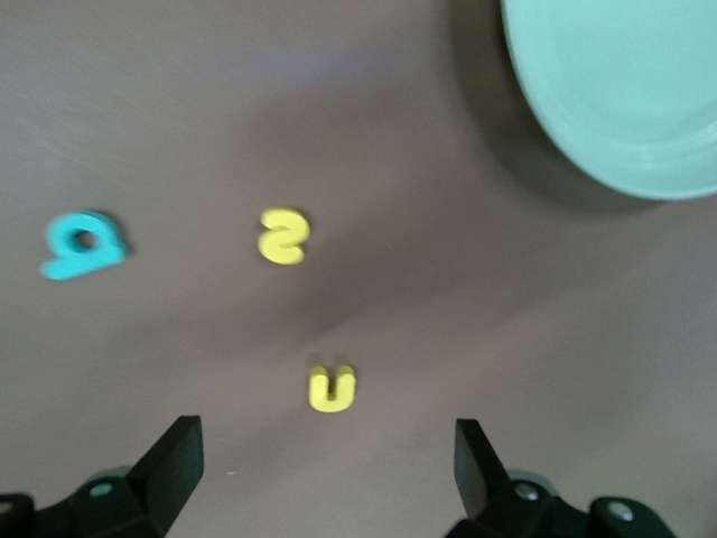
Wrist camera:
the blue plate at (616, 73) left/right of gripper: right
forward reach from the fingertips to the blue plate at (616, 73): 2.0in
